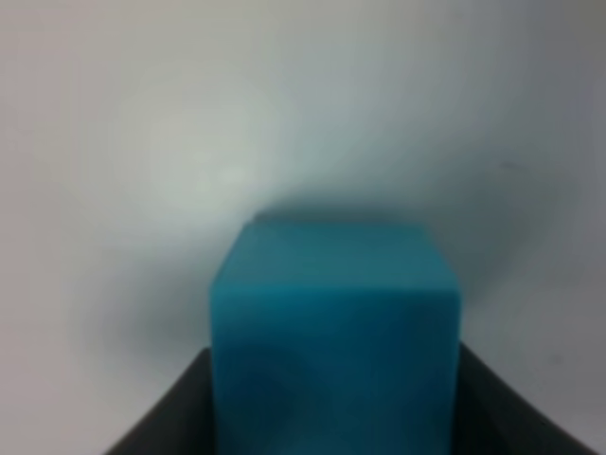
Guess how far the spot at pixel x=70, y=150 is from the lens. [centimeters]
13.3 cm.
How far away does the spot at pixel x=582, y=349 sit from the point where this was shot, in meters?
0.141 m.
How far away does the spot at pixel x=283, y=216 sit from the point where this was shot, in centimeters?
13.5 cm.
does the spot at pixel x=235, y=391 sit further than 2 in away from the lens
Yep.
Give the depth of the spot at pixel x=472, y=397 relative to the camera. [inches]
3.9 in.
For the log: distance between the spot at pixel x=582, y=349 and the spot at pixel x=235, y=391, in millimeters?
91 mm.
